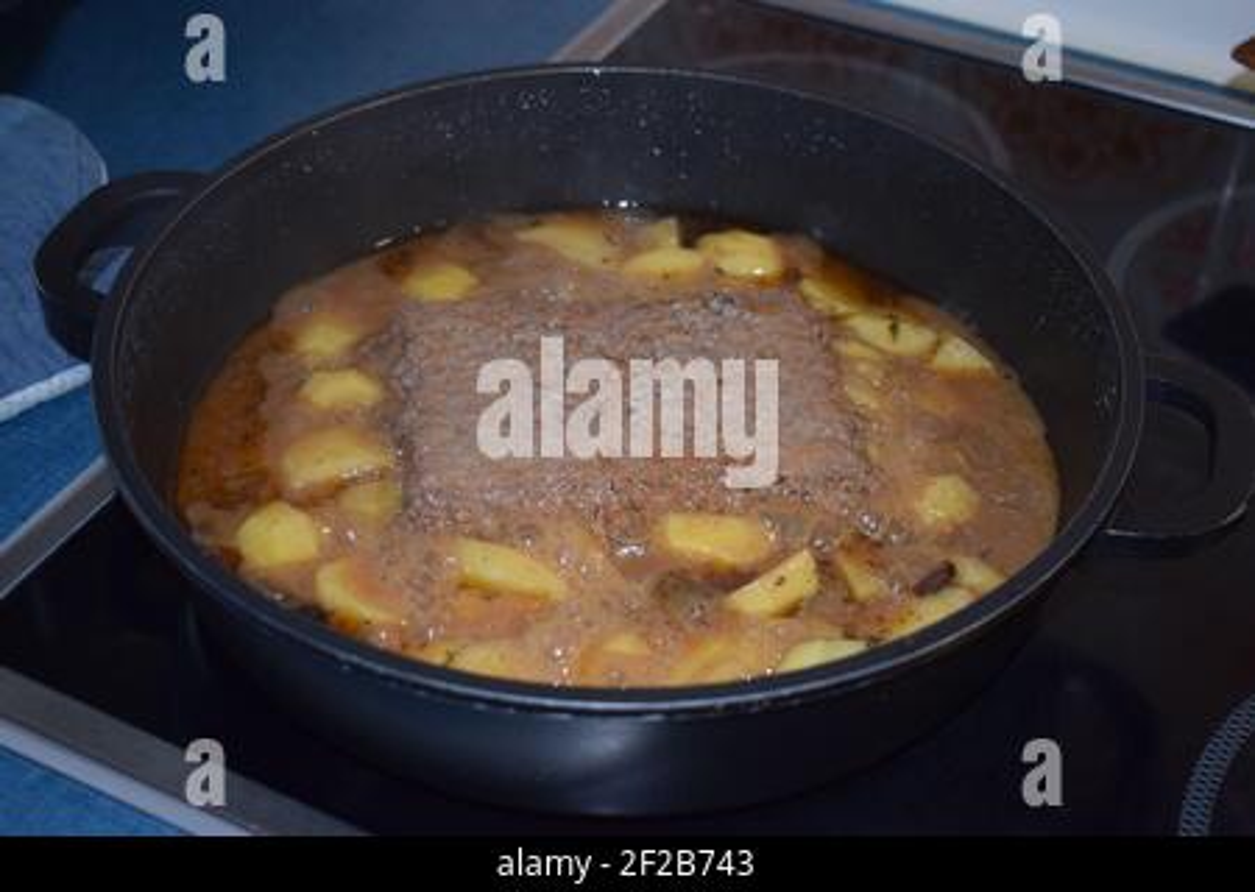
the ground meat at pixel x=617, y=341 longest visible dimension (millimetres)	142
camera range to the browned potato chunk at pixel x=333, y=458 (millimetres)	791
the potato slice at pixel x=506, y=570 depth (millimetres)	752
